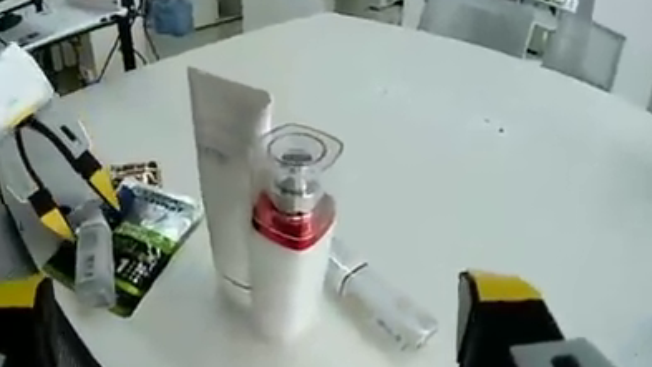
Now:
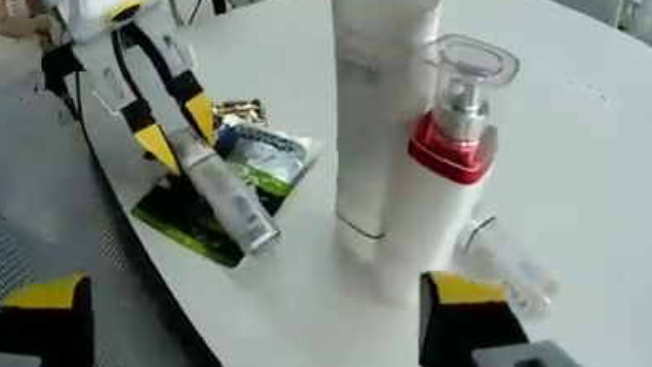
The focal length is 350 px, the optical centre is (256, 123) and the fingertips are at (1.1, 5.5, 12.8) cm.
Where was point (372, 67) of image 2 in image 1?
[222, 151]
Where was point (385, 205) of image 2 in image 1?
[249, 263]
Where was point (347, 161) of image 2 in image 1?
[213, 227]
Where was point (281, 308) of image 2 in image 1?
[176, 349]
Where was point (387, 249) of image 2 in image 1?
[257, 299]
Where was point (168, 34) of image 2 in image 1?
[64, 123]
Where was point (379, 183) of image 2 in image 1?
[240, 246]
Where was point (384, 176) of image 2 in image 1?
[242, 241]
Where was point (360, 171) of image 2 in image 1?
[224, 236]
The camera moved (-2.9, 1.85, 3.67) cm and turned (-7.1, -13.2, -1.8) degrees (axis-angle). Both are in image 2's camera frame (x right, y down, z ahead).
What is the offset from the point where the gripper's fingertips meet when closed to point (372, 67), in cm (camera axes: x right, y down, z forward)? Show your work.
Match in image 1: (222, 151)
Lens distortion: too large to triangulate
Estimated depth ≈ 15.7 cm
Right of the camera ≈ 5.4 cm
Down from the camera ≈ -2.6 cm
Offset = (right, down, depth) − fingertips = (5.4, -2.6, 15.7) − (1.1, 5.5, 12.8) = (4.3, -8.1, 2.9) cm
Between the fingers? no
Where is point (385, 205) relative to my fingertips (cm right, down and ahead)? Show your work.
Match in image 1: (249, 263)
Lens distortion: too large to triangulate
Estimated depth ≈ 18.0 cm
Right of the camera ≈ 7.1 cm
Down from the camera ≈ 4.5 cm
Offset = (right, down, depth) − fingertips = (7.1, 4.5, 18.0) − (1.1, 5.5, 12.8) = (6.0, -1.0, 5.2) cm
Between the fingers? no
